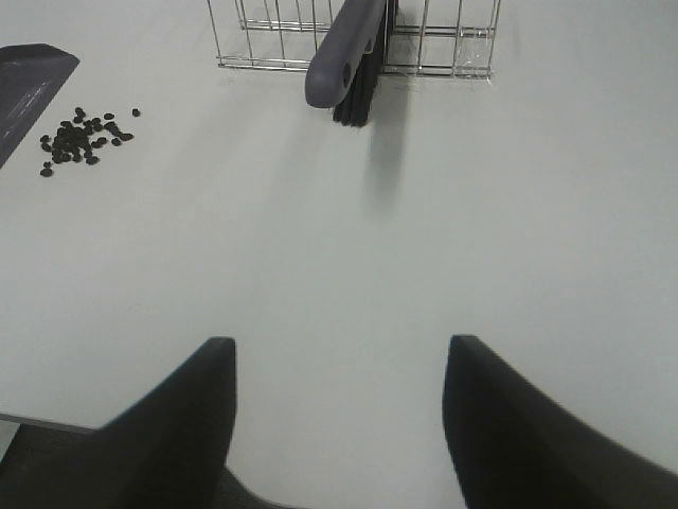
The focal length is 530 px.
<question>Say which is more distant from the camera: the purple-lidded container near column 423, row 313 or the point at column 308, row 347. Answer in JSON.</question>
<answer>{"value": null}</answer>
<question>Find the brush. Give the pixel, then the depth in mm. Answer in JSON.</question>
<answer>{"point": [344, 48], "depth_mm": 371}</answer>
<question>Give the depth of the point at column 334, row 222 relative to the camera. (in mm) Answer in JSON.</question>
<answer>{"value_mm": 448}</answer>
